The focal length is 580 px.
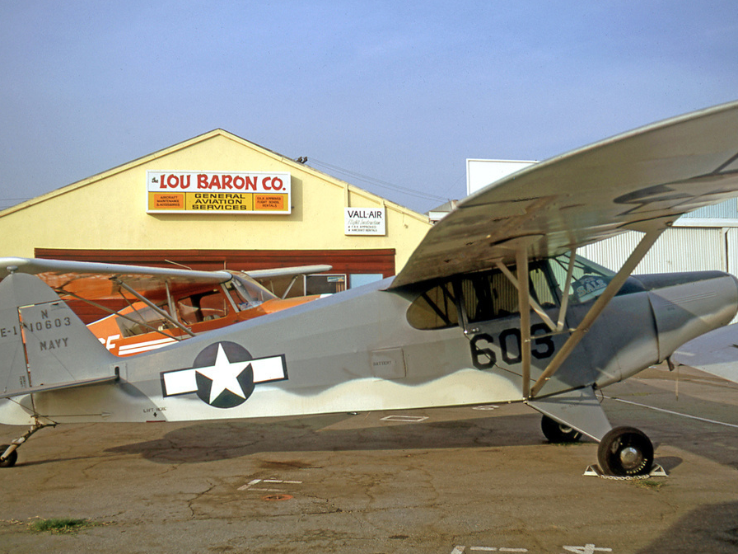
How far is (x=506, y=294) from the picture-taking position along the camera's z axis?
6.37 metres

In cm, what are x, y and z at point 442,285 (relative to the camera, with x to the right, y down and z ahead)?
(81, 10, 637)

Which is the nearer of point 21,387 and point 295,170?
point 21,387

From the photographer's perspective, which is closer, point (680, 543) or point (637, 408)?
point (680, 543)

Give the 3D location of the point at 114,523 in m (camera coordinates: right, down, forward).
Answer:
(-2.08, 2.02, 4.75)

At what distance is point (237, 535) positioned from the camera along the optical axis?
4381 millimetres

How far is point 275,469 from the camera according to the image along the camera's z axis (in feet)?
21.7

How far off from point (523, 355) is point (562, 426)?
235cm

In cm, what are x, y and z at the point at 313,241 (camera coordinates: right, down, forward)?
(-183, -115, 1917)

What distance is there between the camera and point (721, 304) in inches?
249

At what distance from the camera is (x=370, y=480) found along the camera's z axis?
236 inches

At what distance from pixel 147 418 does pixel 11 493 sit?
1.42 m

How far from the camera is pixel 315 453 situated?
7.46m

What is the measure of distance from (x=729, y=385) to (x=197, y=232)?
15299 mm

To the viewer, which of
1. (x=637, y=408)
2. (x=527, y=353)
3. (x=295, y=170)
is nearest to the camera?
(x=527, y=353)

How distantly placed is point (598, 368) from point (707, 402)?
5985 mm

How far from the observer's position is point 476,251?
17.8 feet

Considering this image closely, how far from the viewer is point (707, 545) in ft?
12.7

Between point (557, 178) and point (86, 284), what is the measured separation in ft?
32.3

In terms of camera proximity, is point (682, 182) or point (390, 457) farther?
point (390, 457)

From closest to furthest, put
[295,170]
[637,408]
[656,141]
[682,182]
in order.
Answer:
[656,141] < [682,182] < [637,408] < [295,170]

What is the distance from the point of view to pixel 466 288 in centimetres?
636

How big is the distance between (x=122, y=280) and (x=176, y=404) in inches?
195
